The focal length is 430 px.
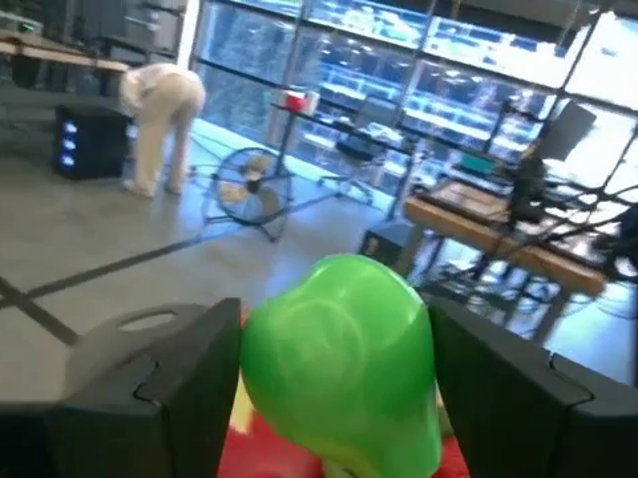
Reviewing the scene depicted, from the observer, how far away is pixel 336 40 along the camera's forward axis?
442.5 centimetres

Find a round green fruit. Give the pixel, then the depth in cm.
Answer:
(339, 351), 8.8 cm

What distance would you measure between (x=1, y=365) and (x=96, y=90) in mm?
2559

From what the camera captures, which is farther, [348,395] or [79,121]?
[79,121]

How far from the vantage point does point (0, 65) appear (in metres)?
2.694

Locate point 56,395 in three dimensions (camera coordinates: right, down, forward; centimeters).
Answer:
(-87.1, 51.9, 137.9)

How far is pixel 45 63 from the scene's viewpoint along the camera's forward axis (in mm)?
2924

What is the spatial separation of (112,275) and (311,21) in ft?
11.632

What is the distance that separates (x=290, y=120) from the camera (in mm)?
4044

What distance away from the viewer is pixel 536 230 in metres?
1.669

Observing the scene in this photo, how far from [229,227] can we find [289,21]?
8.910 feet

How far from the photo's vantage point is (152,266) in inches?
90.39

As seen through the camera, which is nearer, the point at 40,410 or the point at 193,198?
the point at 40,410

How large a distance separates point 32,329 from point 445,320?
1.924m

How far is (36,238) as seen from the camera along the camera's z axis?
220.0 cm

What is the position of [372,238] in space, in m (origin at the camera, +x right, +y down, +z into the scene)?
(0.288, -0.003, 2.341)

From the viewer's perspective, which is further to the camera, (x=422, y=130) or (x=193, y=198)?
(x=422, y=130)

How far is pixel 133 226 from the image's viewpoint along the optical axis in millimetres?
2632
